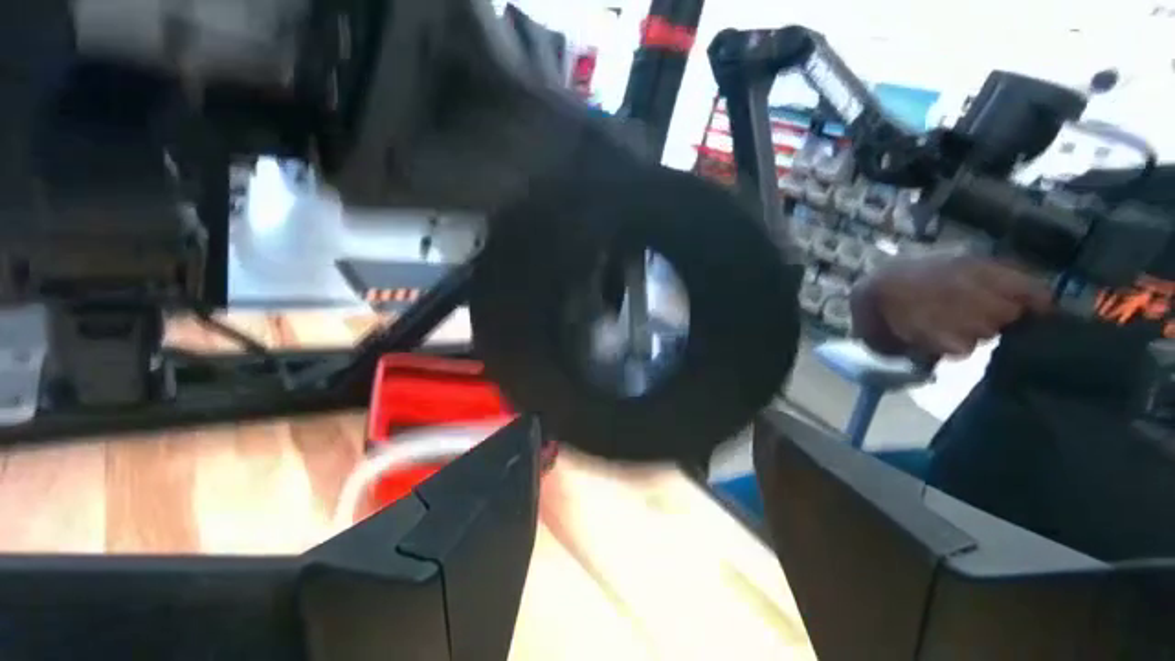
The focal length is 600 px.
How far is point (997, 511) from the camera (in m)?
0.676
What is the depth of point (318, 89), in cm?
11.3
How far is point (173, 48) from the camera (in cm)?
8.8
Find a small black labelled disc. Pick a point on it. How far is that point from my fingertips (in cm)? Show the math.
Where the fingertips would meet: pixel (647, 440), depth: about 11.0 cm
Small black labelled disc: pixel (654, 210), depth: about 11.8 cm
Forward = object depth - fingertip depth = 11.8 - 11.0 = 0.8 cm
Right of the fingertips: about 0.2 cm
Down from the fingertips: about -4.4 cm
Straight-line distance = sqrt(forward^2 + right^2 + down^2) = sqrt(0.8^2 + 0.2^2 + (-4.4)^2) = 4.5 cm
